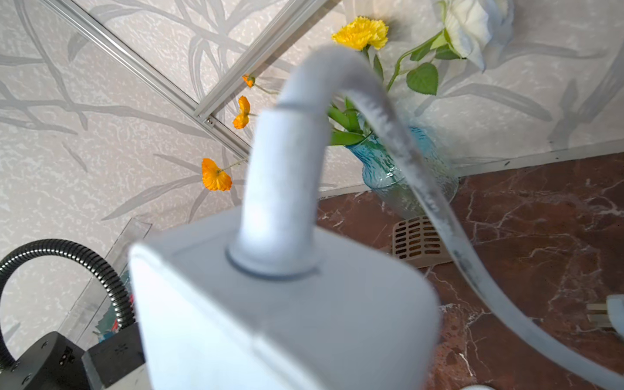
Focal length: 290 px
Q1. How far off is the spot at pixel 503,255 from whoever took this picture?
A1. It's roughly 0.456 metres from the lens.

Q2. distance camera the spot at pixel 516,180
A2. Looks like 0.502 metres.

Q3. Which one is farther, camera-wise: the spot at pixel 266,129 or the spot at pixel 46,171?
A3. The farther one is the spot at pixel 46,171.

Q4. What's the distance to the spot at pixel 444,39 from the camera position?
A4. Roughly 0.343 metres from the viewpoint.

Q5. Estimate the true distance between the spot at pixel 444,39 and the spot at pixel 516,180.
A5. Approximately 0.266 metres.

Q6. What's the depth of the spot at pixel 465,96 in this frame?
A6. Around 0.488 metres.

